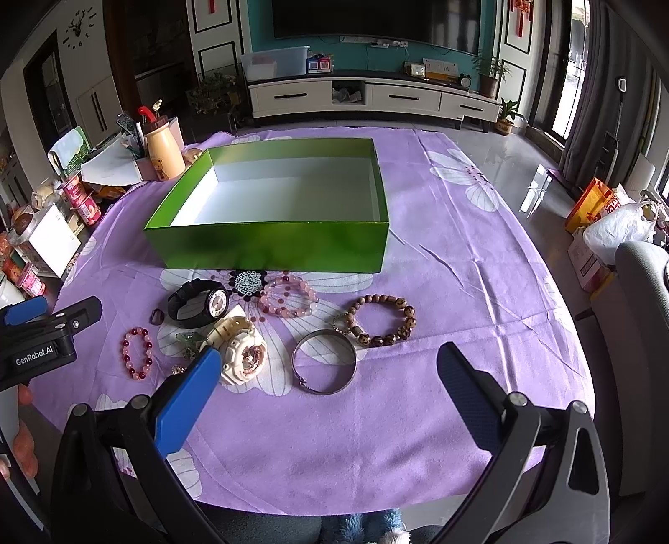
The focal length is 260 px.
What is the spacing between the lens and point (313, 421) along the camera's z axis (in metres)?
0.193

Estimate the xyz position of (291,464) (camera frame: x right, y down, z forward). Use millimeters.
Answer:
(-32, 157, 167)

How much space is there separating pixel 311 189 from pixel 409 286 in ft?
0.727

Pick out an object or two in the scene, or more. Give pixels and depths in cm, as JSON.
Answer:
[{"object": "empty green box", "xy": [272, 245], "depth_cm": 25.8}]

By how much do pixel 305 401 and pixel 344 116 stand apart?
2.038 meters

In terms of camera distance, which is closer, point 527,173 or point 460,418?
point 460,418

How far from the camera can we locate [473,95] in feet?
4.944

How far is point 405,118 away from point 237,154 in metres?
1.883

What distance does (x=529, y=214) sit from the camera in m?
1.111

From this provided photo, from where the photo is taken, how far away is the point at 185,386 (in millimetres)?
74

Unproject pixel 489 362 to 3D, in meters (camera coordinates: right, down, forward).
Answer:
(0.162, 0.091, 0.213)

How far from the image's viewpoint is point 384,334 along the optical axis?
9.56 inches

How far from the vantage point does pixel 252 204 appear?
14.74 inches

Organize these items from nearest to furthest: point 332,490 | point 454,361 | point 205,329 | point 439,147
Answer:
point 454,361
point 332,490
point 205,329
point 439,147

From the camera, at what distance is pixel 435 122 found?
1.771 metres

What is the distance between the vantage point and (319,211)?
14.03 inches

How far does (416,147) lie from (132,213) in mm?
623

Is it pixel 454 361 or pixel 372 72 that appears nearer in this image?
pixel 454 361
